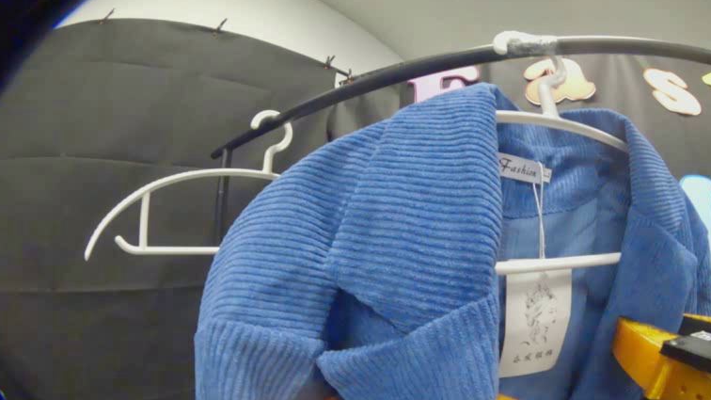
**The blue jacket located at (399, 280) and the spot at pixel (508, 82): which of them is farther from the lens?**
The spot at pixel (508, 82).

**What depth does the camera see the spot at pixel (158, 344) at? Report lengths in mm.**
About 658 millimeters.

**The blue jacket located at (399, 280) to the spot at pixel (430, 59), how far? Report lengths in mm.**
About 218 millimeters.

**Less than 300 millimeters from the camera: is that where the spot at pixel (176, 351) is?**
No.

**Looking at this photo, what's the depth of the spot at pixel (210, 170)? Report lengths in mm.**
About 303 millimeters.

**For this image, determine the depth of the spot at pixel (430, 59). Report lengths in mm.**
About 230 millimeters.

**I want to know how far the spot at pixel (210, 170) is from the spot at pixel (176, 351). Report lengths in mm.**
About 767 millimeters.

